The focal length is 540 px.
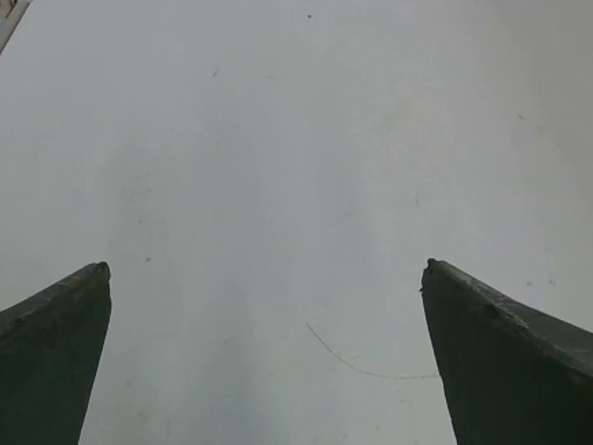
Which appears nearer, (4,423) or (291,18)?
(4,423)

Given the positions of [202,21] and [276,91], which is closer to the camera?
[276,91]

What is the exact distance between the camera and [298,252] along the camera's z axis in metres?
0.294

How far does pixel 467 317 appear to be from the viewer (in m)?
0.119

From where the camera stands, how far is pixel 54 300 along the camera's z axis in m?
0.112

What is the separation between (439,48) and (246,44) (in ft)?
0.499

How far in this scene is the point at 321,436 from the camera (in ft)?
0.770

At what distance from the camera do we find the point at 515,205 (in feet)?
1.066

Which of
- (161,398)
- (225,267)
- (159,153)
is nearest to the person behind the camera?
(161,398)

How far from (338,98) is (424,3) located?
15.7cm

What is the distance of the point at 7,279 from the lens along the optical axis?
0.272 m

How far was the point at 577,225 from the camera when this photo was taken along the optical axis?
0.318m

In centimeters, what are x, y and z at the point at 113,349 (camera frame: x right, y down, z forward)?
(-8.7, 6.0, 25.3)

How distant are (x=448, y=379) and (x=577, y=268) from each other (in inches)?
8.03

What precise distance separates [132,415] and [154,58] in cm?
26.7

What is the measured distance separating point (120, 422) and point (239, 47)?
288mm

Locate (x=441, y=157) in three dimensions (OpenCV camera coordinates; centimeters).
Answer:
(9.2, -4.2, 34.7)

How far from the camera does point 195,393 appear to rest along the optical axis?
0.242 meters

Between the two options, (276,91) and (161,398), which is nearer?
(161,398)

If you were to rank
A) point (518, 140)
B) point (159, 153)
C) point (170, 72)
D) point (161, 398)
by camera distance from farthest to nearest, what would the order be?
point (170, 72)
point (518, 140)
point (159, 153)
point (161, 398)

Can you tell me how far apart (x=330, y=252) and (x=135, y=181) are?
0.125 m

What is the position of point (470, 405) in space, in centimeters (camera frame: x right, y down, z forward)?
(3.8, 4.0, 11.8)

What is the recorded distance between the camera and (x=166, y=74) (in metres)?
0.386
